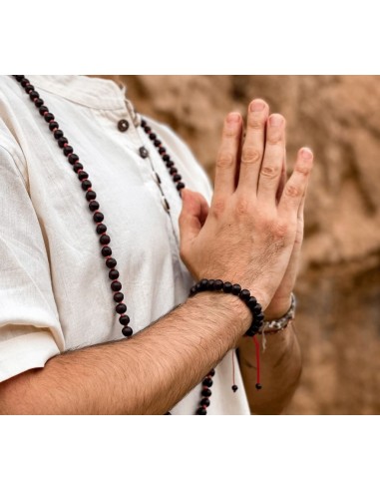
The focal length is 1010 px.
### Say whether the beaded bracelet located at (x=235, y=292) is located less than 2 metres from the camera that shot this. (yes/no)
yes

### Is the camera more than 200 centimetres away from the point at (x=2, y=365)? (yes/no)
no

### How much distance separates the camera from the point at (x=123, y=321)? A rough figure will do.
94 centimetres

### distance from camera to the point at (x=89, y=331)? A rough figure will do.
92 centimetres

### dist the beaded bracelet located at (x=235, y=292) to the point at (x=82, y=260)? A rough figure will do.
15 centimetres

